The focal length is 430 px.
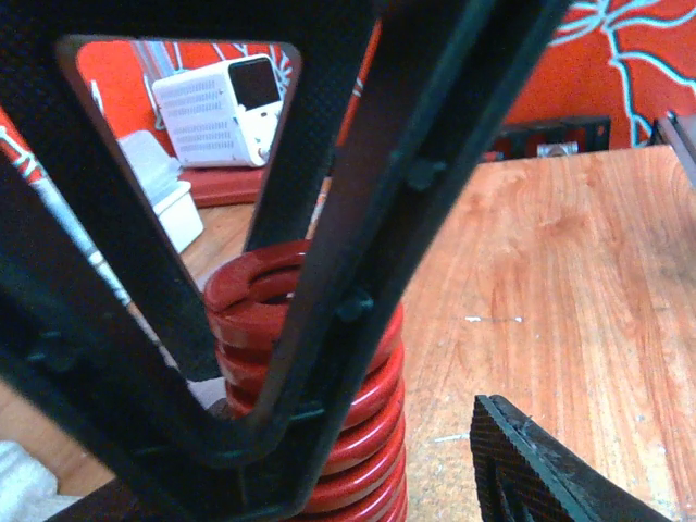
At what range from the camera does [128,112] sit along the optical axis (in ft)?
2.27

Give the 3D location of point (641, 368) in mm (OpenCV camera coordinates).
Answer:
(178, 64, 262)

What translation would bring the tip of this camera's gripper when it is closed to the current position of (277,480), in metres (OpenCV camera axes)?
(-0.010, -0.007, -0.043)

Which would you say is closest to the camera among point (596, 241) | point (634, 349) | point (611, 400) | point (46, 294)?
point (46, 294)

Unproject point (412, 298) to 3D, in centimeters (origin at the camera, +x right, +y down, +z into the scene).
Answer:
(5.0, 2.8, 37.3)

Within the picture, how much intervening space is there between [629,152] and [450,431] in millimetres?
414

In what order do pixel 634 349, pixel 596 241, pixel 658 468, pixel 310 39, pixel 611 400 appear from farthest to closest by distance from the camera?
pixel 596 241, pixel 634 349, pixel 611 400, pixel 658 468, pixel 310 39

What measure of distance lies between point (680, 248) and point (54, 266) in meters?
0.42

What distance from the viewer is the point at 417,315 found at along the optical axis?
1.159 feet

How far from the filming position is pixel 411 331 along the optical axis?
34.0cm

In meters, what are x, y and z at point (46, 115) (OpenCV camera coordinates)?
(-0.044, -0.021, 0.060)

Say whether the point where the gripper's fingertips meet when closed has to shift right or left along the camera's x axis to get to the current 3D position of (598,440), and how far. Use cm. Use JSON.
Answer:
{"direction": "right", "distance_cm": 13.5}

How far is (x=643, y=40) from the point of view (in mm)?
502

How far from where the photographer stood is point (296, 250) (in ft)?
0.25

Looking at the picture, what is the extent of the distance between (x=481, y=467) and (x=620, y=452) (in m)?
0.19

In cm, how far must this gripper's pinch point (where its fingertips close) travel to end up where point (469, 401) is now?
20.1

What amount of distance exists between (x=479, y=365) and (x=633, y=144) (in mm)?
463

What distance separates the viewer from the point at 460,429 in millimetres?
260

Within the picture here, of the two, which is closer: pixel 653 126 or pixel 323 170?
pixel 323 170

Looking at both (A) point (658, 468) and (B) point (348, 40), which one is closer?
(B) point (348, 40)

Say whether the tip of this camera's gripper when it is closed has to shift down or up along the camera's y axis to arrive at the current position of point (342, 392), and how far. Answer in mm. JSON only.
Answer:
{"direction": "up", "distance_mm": 20}

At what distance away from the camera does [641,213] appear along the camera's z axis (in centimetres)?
38.9

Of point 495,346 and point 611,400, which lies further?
point 495,346

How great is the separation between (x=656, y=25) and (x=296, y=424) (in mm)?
643

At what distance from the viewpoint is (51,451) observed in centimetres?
32.8

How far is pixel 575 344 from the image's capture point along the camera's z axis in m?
0.29

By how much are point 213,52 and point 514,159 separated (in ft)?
1.67
